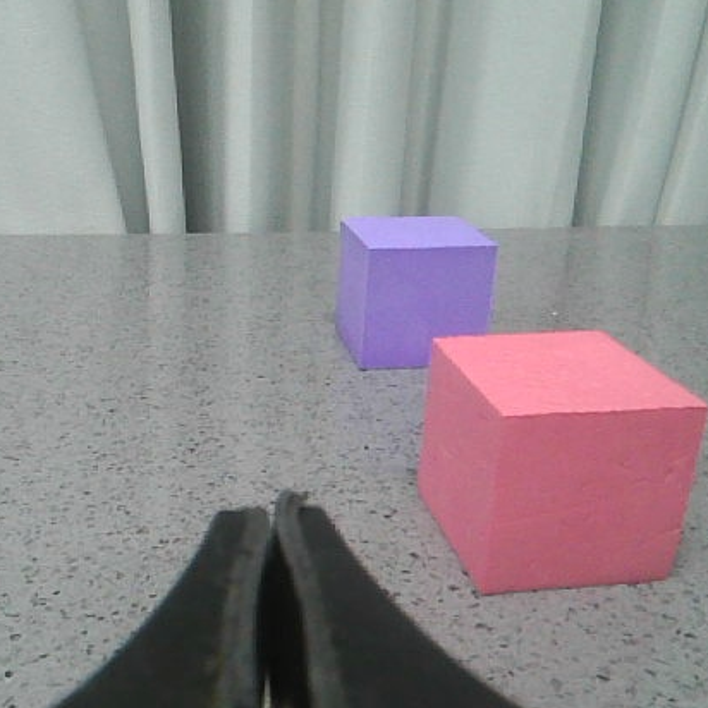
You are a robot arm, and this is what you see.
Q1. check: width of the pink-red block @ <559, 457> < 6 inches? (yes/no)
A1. Yes.

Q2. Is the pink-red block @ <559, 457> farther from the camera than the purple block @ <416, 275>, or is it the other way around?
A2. purple block

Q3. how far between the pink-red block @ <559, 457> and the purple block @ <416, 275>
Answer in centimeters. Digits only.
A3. 16.6

